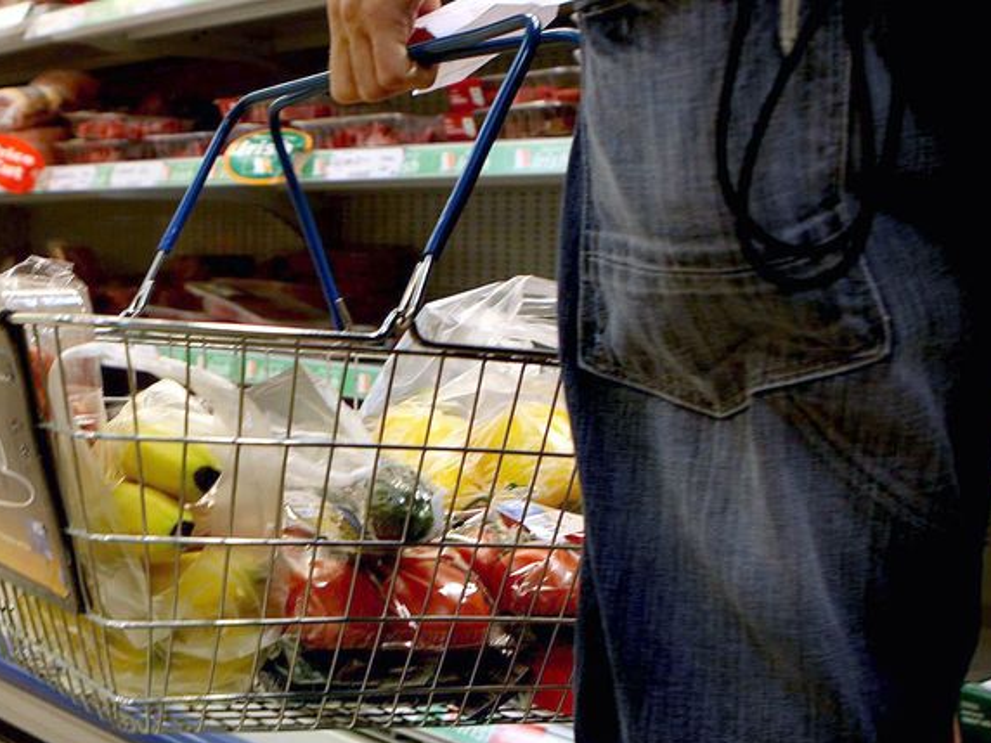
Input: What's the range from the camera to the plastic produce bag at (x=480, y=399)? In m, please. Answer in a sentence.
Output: From the lens, the plastic produce bag at (x=480, y=399) is about 1.255m away.
